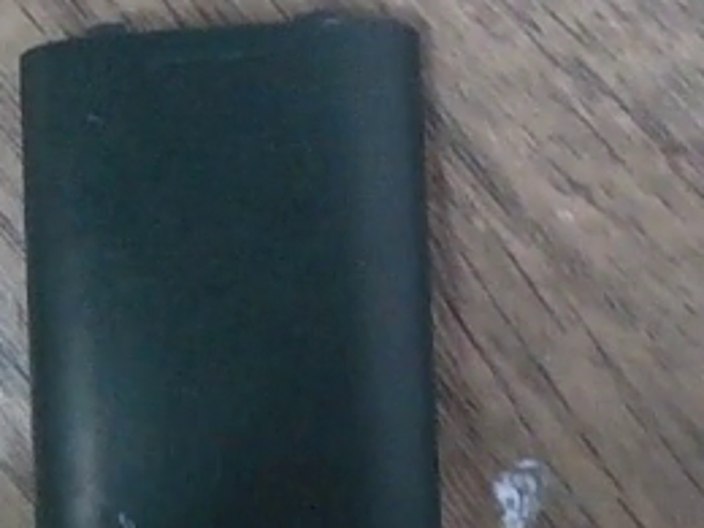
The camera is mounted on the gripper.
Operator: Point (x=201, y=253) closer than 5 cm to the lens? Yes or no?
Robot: no
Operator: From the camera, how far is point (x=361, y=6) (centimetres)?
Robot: 10.6 cm
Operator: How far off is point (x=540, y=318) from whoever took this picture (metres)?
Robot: 0.107 m
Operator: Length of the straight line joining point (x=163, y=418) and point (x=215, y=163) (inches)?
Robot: 1.0 in
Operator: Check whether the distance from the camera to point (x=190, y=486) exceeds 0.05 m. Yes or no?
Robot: yes
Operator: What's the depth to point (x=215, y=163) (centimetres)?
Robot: 10.0 cm
